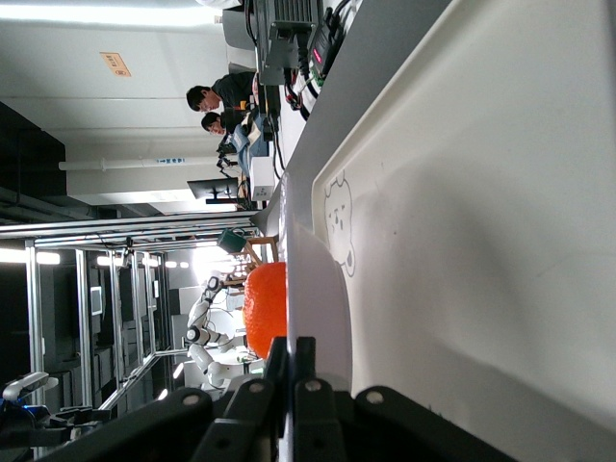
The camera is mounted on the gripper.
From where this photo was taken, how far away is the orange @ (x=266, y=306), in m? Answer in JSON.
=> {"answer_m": 0.214}
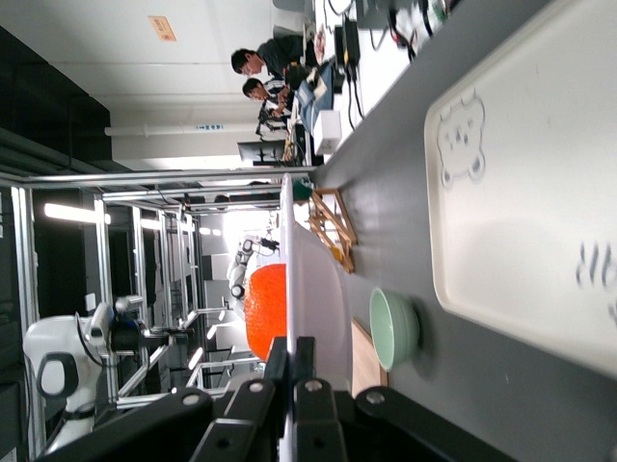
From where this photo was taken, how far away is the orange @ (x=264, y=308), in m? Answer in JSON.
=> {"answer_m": 0.212}
